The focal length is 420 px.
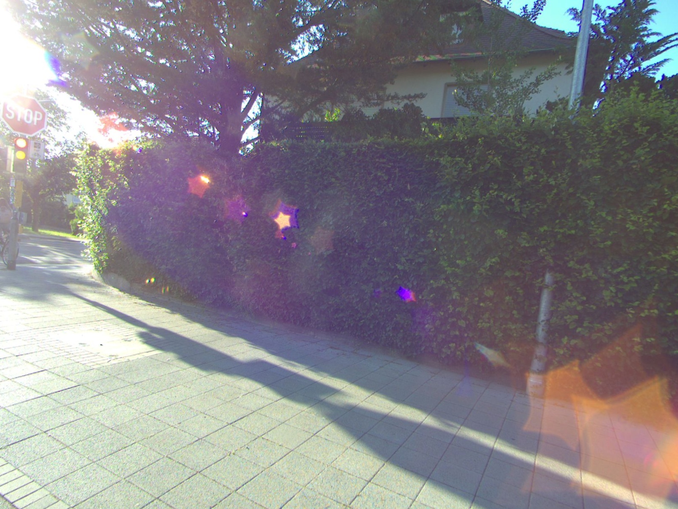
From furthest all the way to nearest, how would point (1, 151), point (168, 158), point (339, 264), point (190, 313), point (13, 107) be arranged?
point (1, 151), point (13, 107), point (168, 158), point (190, 313), point (339, 264)

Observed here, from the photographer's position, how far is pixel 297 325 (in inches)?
258

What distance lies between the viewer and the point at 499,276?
509cm

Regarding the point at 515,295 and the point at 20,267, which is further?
the point at 20,267

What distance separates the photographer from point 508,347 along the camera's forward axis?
4849mm

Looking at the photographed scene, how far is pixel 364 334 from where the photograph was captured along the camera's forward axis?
5958 mm

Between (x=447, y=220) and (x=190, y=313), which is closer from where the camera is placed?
(x=447, y=220)

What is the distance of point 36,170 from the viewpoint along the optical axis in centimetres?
3063

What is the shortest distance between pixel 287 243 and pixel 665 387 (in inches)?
191

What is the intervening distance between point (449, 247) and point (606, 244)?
164cm

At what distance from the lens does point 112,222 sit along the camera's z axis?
28.5 ft

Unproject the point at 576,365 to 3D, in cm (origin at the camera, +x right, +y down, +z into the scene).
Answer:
(259, 117, 464)

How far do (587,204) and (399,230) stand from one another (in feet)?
6.97

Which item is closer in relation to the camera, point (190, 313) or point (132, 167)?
point (190, 313)

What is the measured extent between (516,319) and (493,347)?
0.42m

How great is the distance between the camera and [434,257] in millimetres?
5402

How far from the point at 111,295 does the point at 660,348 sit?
8.56m

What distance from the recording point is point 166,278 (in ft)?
25.8

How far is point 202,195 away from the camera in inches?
284

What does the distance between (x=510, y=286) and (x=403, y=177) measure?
1.88 metres

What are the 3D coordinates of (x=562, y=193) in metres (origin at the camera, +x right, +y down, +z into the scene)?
(2.48, -0.65, 4.76)

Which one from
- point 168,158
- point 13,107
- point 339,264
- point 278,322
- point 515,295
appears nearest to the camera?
point 515,295

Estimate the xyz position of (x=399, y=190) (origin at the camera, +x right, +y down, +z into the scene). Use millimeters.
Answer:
(792, -808, 5550)
